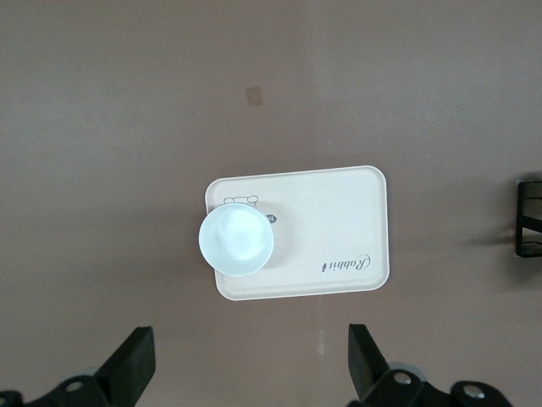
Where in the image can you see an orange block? I can't see the orange block here.
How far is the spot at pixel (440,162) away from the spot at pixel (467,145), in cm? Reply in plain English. Roughly 5.1 cm.
